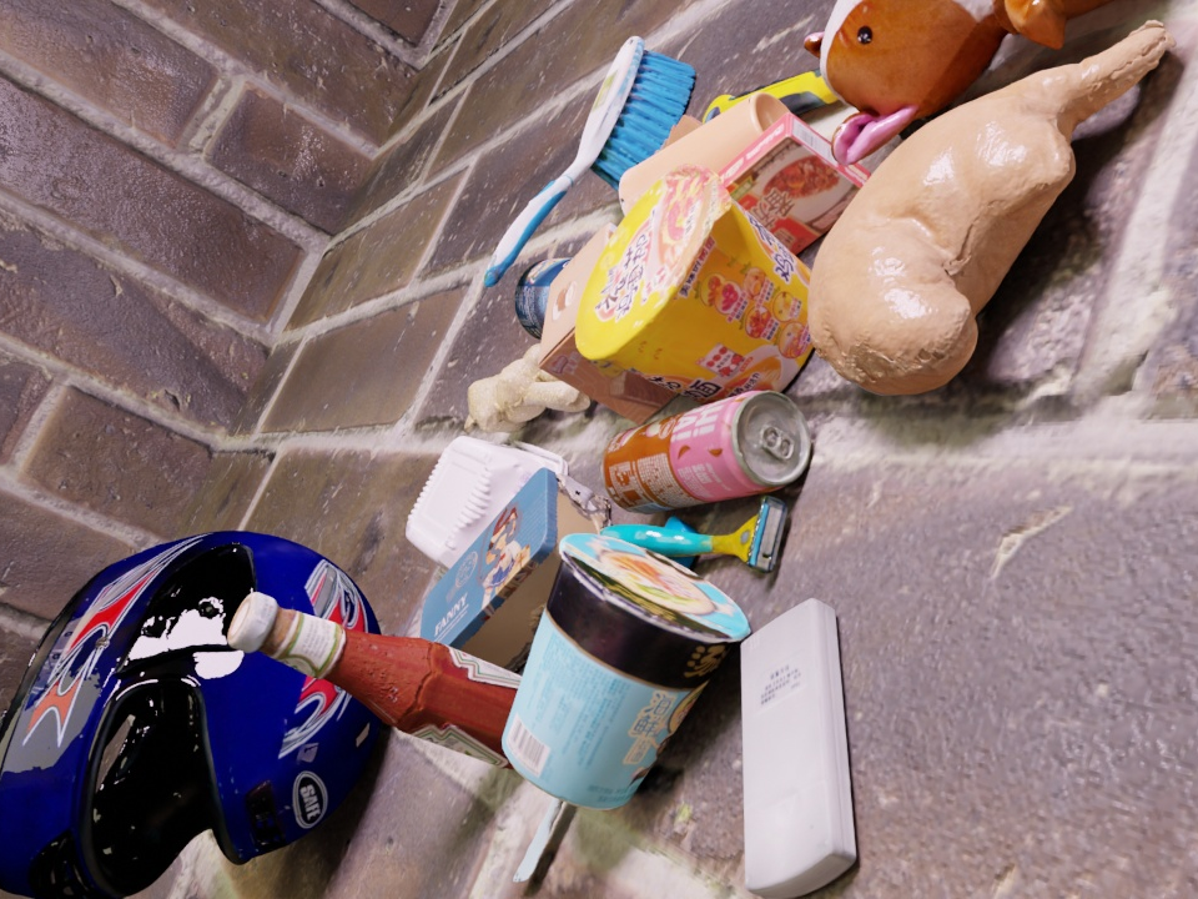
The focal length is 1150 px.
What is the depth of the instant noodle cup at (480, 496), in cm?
96.1
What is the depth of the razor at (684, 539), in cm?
66.7
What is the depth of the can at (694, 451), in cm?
69.1
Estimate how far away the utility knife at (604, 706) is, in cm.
68.8
